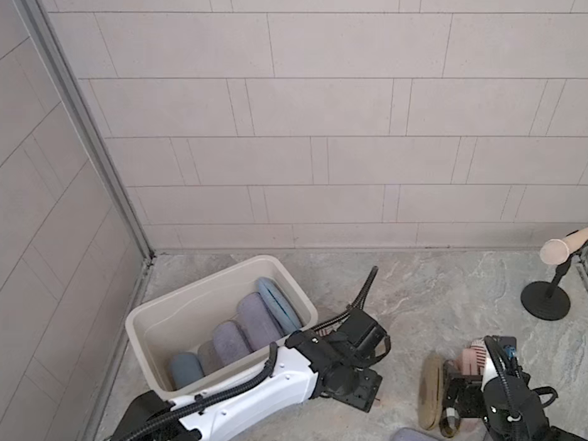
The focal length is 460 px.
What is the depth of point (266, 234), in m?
1.22
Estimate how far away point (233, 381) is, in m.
0.52
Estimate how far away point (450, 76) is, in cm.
91.8
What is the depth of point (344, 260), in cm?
121.3
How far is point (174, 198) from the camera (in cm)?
113.6
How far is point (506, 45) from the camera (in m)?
0.87
